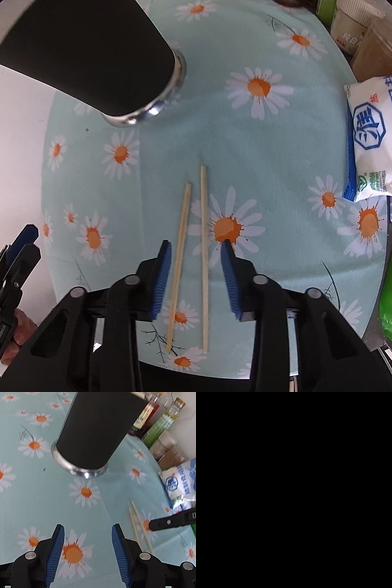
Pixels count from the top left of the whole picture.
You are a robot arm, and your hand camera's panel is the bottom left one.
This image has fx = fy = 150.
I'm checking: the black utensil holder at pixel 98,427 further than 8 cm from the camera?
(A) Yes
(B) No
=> (A) Yes
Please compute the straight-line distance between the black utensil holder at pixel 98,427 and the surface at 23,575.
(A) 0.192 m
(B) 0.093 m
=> (A) 0.192 m
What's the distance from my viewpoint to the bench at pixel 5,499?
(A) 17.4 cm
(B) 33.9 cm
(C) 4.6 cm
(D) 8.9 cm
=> (A) 17.4 cm
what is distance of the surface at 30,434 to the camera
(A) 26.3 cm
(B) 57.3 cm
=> (A) 26.3 cm
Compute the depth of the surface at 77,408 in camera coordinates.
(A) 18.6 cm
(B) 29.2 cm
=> (A) 18.6 cm
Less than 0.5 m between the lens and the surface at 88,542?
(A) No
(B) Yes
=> (B) Yes
